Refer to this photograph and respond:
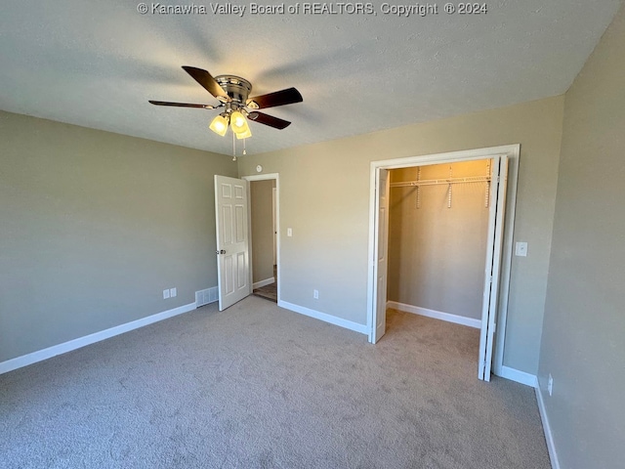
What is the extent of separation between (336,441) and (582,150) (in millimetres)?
2346

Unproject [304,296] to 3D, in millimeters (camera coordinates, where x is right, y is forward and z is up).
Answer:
(-122, 3750, -909)

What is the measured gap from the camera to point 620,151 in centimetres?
104

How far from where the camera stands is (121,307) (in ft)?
10.3

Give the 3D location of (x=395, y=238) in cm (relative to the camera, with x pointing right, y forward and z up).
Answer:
(126, 391, -7)

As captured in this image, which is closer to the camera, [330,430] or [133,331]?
[330,430]

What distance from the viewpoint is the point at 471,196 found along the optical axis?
10.7 feet

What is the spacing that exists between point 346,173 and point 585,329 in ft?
7.96

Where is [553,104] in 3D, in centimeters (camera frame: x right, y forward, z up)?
(186, 198, 101)

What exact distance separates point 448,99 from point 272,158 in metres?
2.47

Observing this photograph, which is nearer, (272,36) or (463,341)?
(272,36)

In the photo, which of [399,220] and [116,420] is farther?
[399,220]

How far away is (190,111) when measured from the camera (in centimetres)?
230

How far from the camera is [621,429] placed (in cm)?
89

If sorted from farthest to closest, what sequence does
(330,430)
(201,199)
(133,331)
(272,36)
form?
(201,199) → (133,331) → (330,430) → (272,36)

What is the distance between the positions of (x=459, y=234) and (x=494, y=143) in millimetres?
1441

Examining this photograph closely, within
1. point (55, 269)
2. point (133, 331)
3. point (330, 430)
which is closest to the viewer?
point (330, 430)

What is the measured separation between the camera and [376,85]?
1.81m

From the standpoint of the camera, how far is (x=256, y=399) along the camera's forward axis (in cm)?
207

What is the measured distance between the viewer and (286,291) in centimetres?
395

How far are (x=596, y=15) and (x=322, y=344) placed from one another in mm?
3072

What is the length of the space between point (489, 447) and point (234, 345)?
2358mm

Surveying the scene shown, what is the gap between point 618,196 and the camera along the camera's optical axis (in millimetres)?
1037
